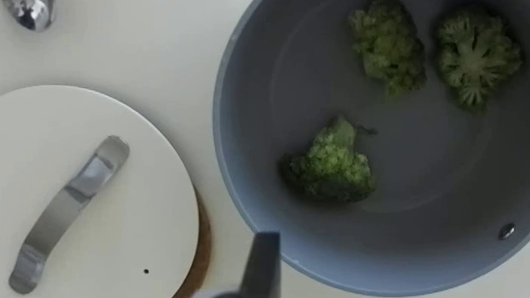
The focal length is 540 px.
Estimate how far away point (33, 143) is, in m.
0.404
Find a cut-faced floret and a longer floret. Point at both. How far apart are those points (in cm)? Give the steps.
Cut-faced floret: at (477, 56), depth ≈ 35.4 cm
Longer floret: at (389, 45), depth ≈ 33.9 cm
Gap across the image ≈ 6.0 cm
Depth gap = 35.4 − 33.9 = 1.5 cm
Total distance = √(gap across the image² + depth gap²) = √(6.0² + 1.5²) = 6.2 cm
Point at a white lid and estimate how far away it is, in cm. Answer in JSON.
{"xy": [106, 257], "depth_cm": 42.4}
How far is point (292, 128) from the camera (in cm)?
38.8
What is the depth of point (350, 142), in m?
0.373
